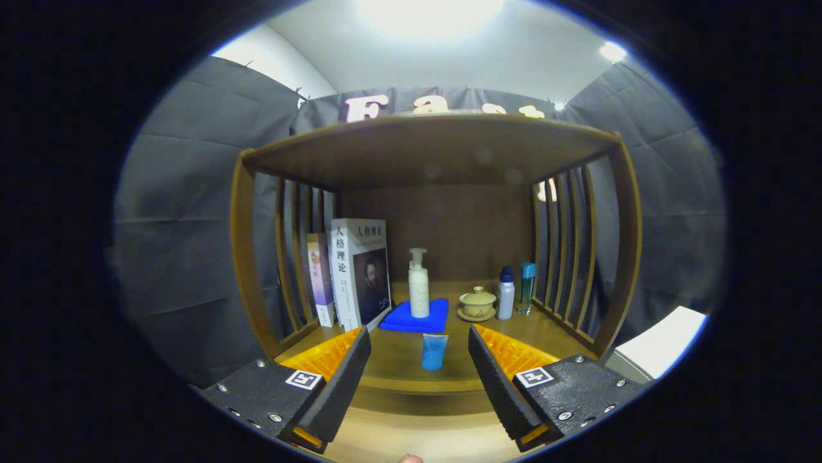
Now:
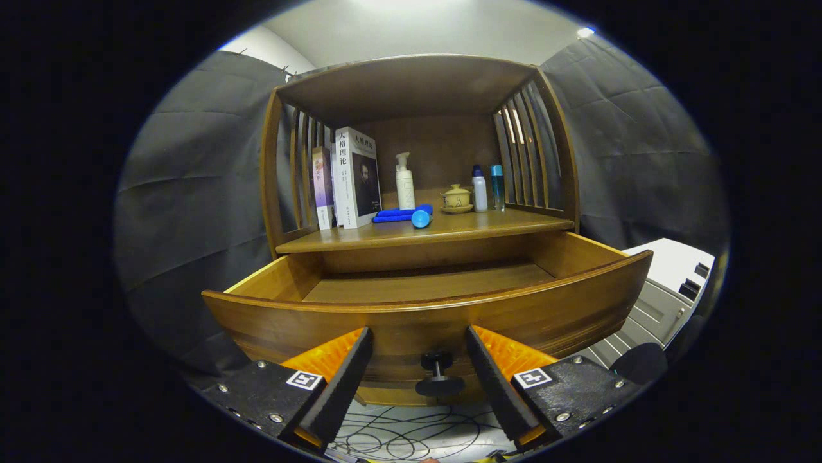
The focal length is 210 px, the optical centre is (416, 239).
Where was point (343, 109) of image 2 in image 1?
[344, 176]
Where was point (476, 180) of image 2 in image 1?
[504, 287]
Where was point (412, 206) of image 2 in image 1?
[425, 311]
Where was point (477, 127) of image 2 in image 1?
[511, 201]
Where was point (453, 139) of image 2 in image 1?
[481, 219]
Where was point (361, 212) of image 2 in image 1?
[365, 320]
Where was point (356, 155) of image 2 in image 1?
[358, 256]
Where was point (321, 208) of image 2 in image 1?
[321, 306]
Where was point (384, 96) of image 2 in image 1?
[396, 168]
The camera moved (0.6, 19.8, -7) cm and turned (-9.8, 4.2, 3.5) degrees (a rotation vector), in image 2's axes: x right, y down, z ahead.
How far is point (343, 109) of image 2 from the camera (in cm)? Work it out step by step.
Match in image 1: (344, 176)
Lens distortion: too large to triangulate
Estimated depth ≈ 43.2 cm
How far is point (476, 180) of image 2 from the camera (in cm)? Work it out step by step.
Match in image 1: (504, 287)
Lens distortion: too large to triangulate
Estimated depth ≈ 49.2 cm
